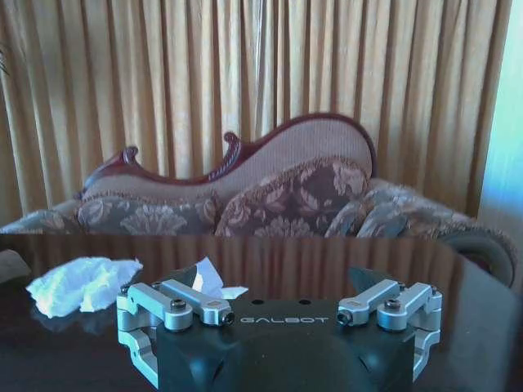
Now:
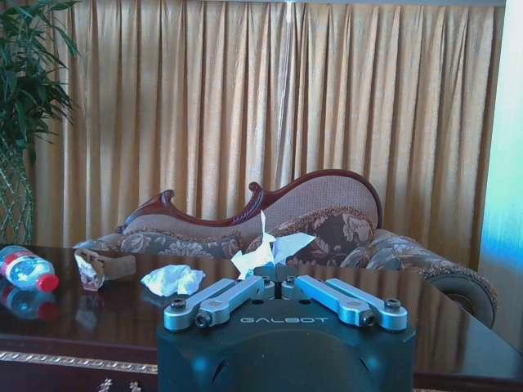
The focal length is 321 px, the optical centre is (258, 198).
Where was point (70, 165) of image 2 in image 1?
[17, 123]
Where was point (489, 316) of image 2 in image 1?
[509, 275]
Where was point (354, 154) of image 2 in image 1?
[343, 95]
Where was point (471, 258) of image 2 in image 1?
[468, 204]
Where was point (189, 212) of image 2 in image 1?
[161, 171]
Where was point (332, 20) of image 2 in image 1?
out of view
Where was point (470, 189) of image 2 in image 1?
[470, 130]
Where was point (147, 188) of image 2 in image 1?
[110, 144]
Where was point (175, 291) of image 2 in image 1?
[80, 305]
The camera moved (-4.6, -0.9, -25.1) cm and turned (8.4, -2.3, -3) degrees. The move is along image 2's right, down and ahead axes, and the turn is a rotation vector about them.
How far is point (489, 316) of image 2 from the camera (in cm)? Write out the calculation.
Match in image 1: (509, 275)
Lens distortion: small
With the camera's turn undone = (509, 275) rotated by (-8.4, 2.3, 3) degrees = (538, 345)
Disparity in x = 538 - 489 = 49 px
Pixels from centre = 538 - 258 = 280 px
Depth = (focal length * move right - pixels from centre * move ahead) / disparity = (321 * (-4.6) - 280 * (-25.1)) / 49 = (-1476.6 - (-7028)) / 49 = 5551.4 / 49 = 113.3 cm
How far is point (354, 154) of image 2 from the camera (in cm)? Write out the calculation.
Match in image 1: (343, 95)
Lens distortion: small
With the camera's turn undone = (343, 95) rotated by (-8.4, 2.3, 3) degrees = (358, 149)
Disparity in y = 149 - 154 = -5 px, too small to triangulate
Estimated depth: about 255.4 cm
